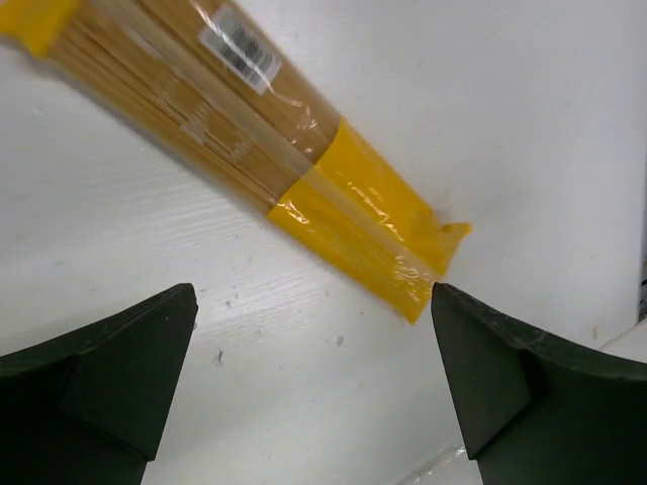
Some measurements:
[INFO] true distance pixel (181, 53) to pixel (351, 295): 193 mm
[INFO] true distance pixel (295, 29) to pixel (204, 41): 78 mm
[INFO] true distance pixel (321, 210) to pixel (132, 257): 113 mm
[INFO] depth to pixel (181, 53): 192 mm
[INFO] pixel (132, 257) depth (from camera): 221 mm
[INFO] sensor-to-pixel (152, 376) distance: 115 mm
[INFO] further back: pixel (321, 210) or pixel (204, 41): pixel (321, 210)
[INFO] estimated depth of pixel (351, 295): 300 mm
